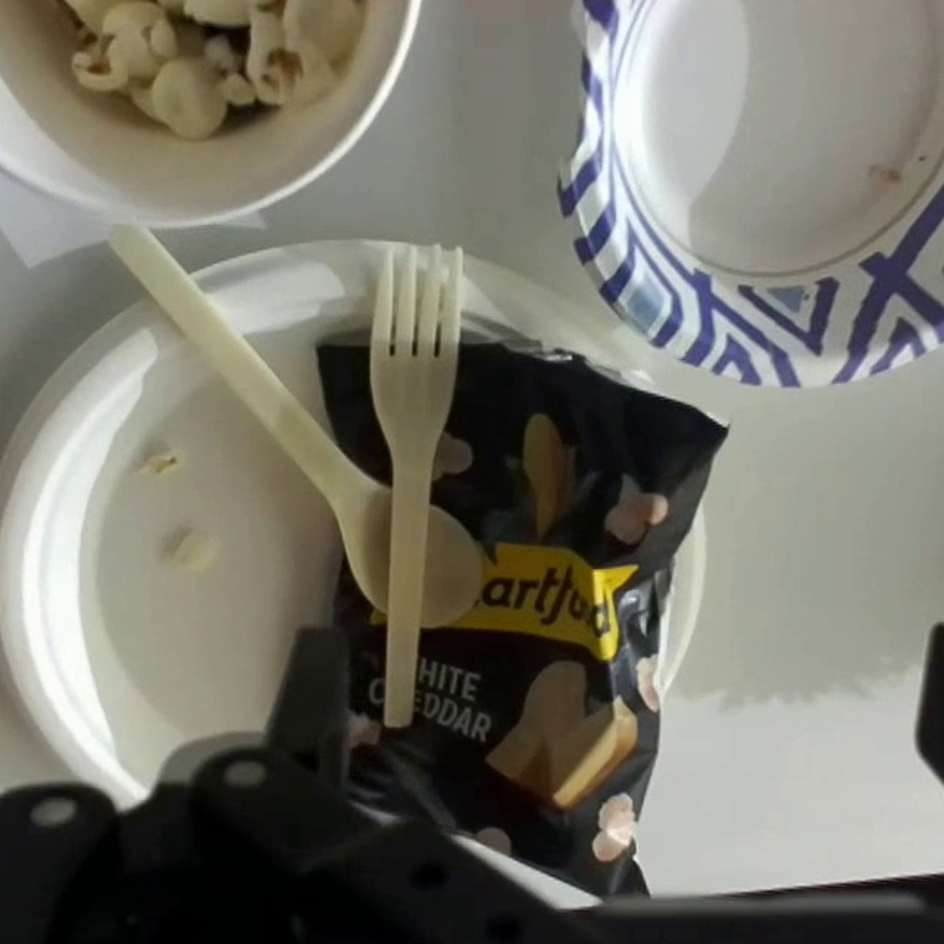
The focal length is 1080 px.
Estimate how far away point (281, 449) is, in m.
0.332
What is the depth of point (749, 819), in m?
0.431
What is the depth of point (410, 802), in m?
0.346
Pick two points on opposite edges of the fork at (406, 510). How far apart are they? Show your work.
Physical size ≈ 14.6 cm
Edge pixels: (396, 727), (419, 253)
Size in pixels = √((419 − 396)² + (727 − 253)²) = 475 px
